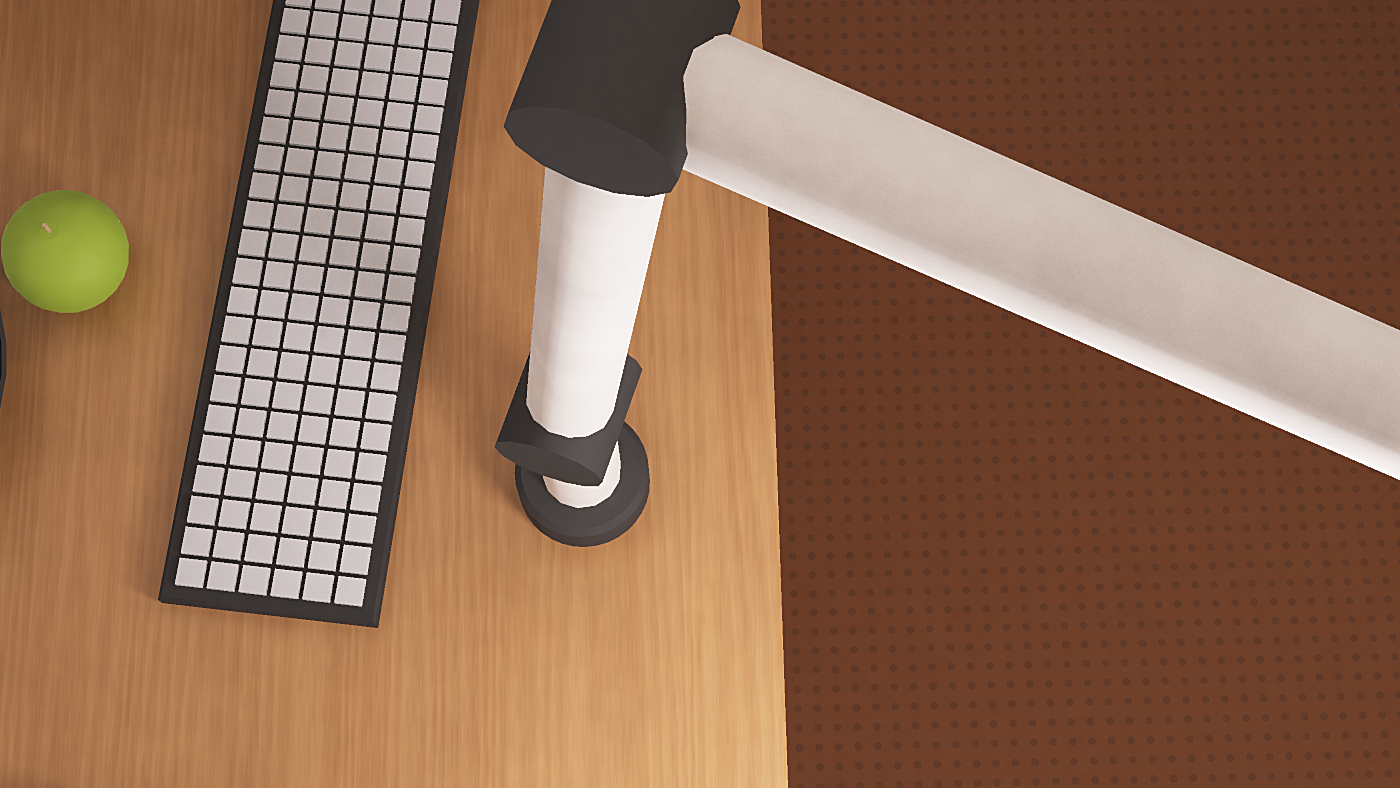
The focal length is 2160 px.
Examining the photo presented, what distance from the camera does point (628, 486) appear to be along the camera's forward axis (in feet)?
4.160

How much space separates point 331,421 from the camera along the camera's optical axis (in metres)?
1.301

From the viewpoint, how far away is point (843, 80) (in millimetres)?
2196

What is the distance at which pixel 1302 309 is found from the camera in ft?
2.357

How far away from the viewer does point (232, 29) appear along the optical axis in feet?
4.566

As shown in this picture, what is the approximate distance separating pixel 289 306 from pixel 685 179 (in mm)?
259

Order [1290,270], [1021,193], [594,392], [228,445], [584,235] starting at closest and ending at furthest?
1. [1021,193]
2. [584,235]
3. [594,392]
4. [228,445]
5. [1290,270]

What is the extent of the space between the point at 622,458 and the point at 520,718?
0.536 feet

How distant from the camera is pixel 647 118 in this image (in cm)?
68.2

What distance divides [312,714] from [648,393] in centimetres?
27.7

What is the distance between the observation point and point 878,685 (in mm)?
2017

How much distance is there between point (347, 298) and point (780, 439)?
82.4 centimetres

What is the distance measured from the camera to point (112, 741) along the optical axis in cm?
125.9

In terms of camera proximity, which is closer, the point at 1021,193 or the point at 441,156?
the point at 1021,193

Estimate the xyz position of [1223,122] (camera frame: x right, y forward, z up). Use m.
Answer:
(0.530, 2.183, 0.275)

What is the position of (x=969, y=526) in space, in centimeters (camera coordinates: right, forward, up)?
(25.8, 206.1, -12.7)

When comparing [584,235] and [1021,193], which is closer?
[1021,193]

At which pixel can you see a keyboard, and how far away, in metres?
(322, 312), 1.318 metres
